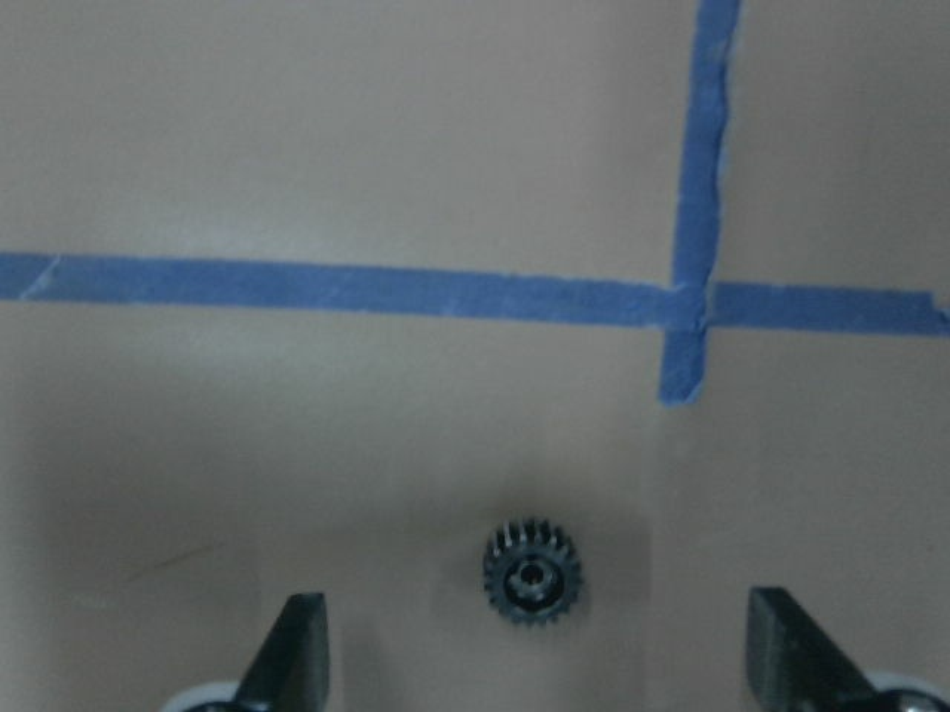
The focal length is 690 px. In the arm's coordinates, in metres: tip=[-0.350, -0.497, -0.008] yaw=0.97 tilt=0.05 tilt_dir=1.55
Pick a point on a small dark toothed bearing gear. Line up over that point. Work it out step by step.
Small dark toothed bearing gear: pixel (530, 573)
Spot straight below the gripper: (532, 605)
Gap right in the picture: about -0.001 m
Gap up in the picture: about 0.010 m
Picture right, in the arm's axes = (cos(yaw), sin(yaw)) = (cos(0.97), sin(0.97)) = (0.565, 0.825)
Picture up, in the arm's axes = (-sin(yaw), cos(yaw)) = (-0.825, 0.565)
Move = gap right * picture right + gap up * picture up = -0.001 * (0.565, 0.825) + 0.010 * (-0.825, 0.565) = (-0.009, 0.005) m
New position = tip + move = (-0.350, -0.497) + (-0.009, 0.005) = (-0.359, -0.492) m
Distance to move = sqrt((-0.009)^2 + 0.005^2) = 0.010 m
Lined up before moving (within 0.02 m)? 0.010 < 0.02, so yes
